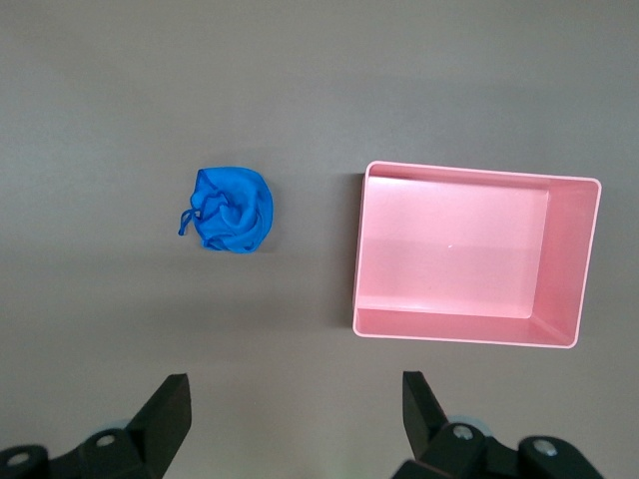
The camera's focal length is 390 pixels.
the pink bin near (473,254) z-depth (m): 0.630
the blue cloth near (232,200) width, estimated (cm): 13.0
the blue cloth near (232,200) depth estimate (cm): 59.3
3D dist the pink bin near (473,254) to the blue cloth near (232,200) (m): 0.397
